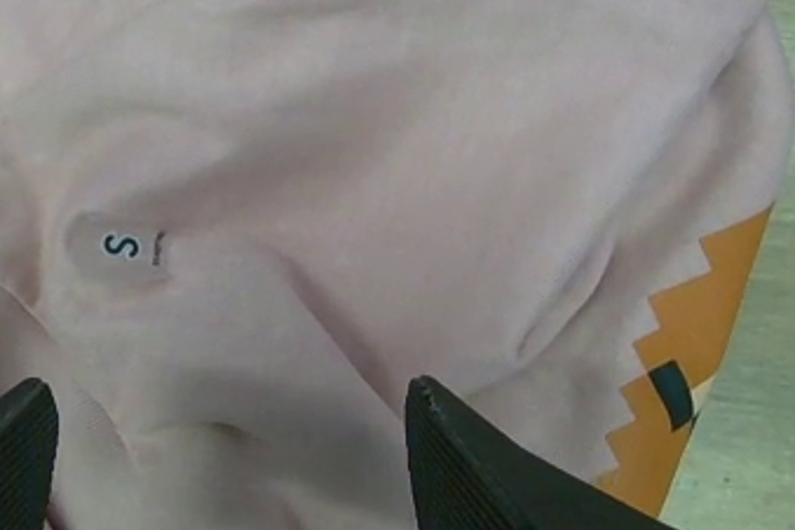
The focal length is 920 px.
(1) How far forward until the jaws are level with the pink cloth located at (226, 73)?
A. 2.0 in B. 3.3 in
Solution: B
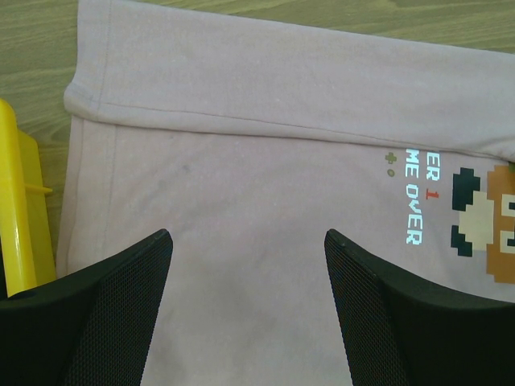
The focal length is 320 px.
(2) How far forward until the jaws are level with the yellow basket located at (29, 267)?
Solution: 0.4 in.
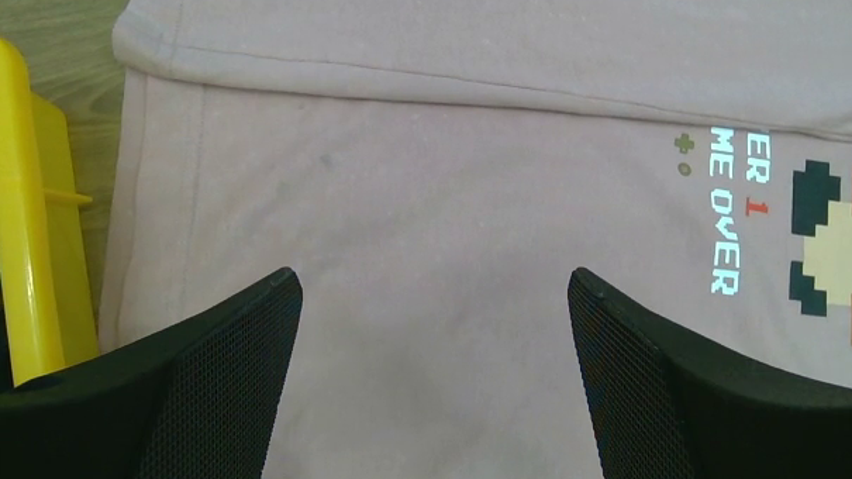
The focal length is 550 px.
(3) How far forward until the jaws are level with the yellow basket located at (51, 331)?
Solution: 0.4 in.
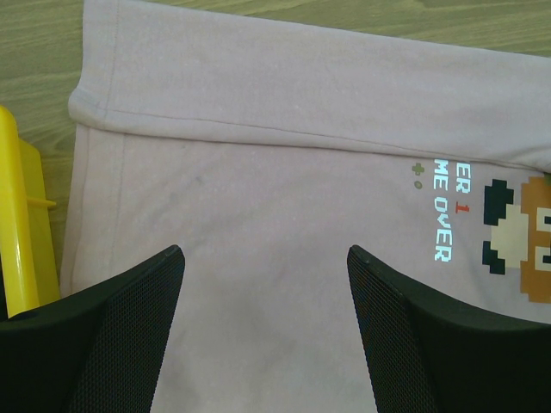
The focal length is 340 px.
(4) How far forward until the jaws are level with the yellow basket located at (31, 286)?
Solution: 0.4 in.
